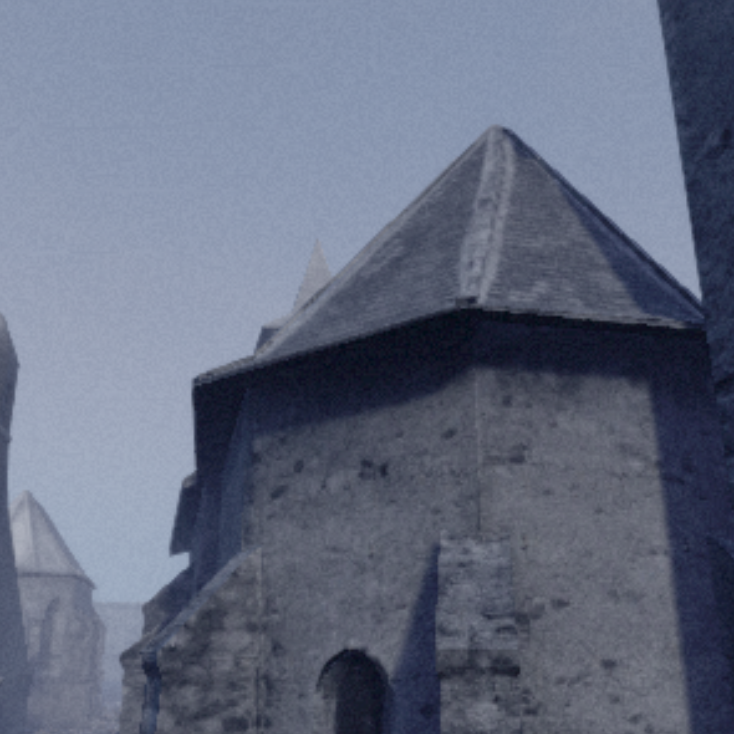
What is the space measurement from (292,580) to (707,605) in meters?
4.41

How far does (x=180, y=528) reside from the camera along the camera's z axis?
21399 millimetres

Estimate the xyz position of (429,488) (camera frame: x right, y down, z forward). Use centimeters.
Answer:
(65, 127, 815)

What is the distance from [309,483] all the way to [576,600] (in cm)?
323

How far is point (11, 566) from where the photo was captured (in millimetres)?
23395

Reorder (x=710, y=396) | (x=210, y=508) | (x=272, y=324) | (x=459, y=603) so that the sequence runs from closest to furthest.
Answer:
(x=459, y=603), (x=710, y=396), (x=210, y=508), (x=272, y=324)

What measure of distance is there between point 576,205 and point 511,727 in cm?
697

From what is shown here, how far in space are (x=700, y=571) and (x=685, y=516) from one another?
564 millimetres

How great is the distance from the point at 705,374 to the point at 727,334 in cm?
118

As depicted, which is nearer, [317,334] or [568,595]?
[568,595]

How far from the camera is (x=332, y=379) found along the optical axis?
30.8ft

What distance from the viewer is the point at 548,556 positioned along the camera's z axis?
25.3 ft

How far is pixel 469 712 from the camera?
20.8ft

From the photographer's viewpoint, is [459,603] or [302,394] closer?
[459,603]

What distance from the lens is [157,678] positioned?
27.5 ft

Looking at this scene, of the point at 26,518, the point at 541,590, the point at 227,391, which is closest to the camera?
the point at 541,590

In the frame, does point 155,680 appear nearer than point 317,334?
Yes

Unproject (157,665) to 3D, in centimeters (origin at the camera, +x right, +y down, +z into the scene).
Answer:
(-217, 313, 825)

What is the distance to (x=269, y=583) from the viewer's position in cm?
916

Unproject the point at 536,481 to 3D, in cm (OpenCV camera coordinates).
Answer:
(171, 117, 795)

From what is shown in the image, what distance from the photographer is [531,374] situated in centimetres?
832

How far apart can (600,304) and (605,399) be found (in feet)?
3.67

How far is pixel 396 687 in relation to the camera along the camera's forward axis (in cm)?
777
